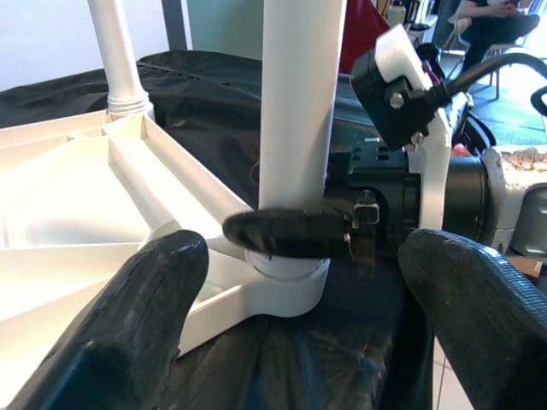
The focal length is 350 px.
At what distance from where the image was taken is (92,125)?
0.39m

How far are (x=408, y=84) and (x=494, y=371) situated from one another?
12.3 cm

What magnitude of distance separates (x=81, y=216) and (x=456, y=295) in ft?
0.94

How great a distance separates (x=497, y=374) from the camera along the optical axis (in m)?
0.06

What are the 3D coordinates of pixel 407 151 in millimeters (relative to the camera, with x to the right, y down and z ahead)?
(69, -27, 181)

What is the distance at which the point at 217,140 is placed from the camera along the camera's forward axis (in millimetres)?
417

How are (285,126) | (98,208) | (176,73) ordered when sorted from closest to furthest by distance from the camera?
(285,126), (98,208), (176,73)

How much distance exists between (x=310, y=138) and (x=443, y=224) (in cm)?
8.3

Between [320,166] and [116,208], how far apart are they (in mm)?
197

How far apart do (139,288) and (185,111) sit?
45.7 cm

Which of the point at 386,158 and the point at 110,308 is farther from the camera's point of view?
the point at 386,158

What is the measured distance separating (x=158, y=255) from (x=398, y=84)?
5.04 inches

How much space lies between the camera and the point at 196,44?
2.873ft

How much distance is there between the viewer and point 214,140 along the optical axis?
1.369 feet

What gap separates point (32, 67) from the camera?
564mm

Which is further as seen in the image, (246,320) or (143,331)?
(246,320)

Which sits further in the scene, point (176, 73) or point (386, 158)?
point (176, 73)

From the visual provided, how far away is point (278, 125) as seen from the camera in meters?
0.17

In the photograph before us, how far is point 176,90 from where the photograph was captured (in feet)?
1.74

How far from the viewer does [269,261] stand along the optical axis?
0.646 feet

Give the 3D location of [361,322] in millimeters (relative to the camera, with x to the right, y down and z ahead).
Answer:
(55, 76, 223)

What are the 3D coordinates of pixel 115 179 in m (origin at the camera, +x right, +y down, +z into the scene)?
(-0.152, -0.023, 0.331)

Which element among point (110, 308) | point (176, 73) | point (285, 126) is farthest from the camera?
point (176, 73)
